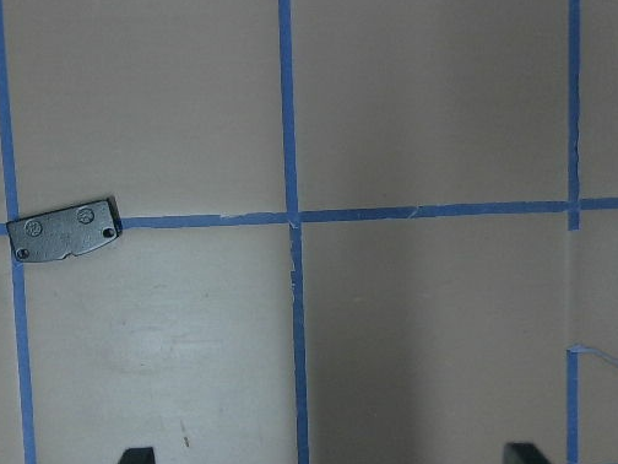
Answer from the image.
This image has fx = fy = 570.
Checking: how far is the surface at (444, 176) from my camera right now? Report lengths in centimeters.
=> about 49.7cm
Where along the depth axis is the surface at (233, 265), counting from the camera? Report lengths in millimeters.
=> about 489mm
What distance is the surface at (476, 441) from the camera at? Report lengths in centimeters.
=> about 50.9cm
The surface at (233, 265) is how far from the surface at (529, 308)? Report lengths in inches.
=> about 10.3in
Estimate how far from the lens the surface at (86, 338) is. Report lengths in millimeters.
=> about 484mm
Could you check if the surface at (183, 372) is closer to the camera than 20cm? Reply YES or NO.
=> NO
